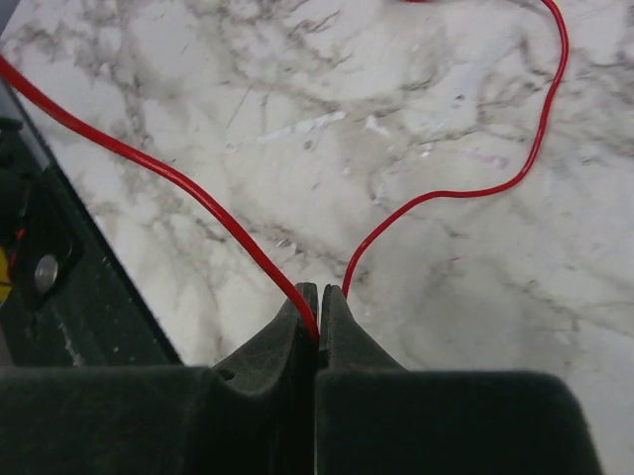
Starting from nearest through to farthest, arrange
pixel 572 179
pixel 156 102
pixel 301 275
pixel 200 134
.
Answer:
pixel 572 179, pixel 301 275, pixel 200 134, pixel 156 102

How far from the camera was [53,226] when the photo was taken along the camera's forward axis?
0.350 m

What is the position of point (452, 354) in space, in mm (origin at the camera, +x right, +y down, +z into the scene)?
(57, 50, 179)

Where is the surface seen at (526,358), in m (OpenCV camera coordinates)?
(0.082, 0.048, 0.164)

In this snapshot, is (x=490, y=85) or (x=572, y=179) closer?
(x=572, y=179)

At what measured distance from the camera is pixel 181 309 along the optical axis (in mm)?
268

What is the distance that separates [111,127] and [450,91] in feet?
0.885

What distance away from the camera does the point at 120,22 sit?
37.2 cm

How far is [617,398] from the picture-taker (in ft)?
0.480

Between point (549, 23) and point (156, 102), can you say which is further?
point (156, 102)

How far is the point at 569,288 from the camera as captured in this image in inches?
6.34

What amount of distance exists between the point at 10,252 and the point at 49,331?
0.309 ft

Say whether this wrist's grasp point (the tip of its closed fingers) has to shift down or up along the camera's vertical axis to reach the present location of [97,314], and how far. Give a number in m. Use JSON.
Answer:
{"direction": "down", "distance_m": 0.035}

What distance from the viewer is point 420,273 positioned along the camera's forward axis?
7.61 inches

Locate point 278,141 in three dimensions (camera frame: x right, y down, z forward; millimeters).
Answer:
(-22, -56, 253)

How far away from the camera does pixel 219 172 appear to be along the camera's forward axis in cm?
27.4

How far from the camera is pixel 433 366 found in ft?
0.598

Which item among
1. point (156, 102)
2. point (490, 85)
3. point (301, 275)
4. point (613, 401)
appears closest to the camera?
point (613, 401)

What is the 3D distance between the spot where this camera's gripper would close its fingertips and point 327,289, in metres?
0.010

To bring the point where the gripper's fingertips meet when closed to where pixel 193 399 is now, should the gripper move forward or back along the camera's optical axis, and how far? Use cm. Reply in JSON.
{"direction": "back", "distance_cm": 11.5}

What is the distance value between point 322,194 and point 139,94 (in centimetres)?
19.7

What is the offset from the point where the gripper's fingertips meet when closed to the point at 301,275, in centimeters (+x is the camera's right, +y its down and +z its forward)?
(-1.0, 0.0, 7.8)

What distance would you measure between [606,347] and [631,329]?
1.1 centimetres

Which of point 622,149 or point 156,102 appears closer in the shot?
point 622,149

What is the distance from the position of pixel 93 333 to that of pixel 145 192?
0.347ft

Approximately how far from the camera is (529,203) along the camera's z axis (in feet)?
0.572

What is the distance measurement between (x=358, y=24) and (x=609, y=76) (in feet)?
0.430
